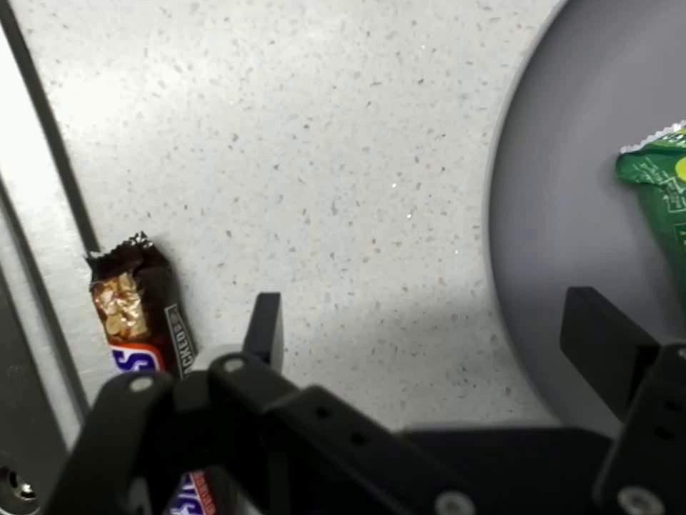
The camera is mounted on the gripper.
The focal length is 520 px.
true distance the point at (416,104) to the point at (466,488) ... 177 mm.
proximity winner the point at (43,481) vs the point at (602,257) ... The point at (602,257).
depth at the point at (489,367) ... 235 mm.
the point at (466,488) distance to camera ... 72 mm.
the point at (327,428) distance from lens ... 86 mm.
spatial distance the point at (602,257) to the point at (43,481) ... 419 mm.
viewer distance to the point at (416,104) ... 220 mm.
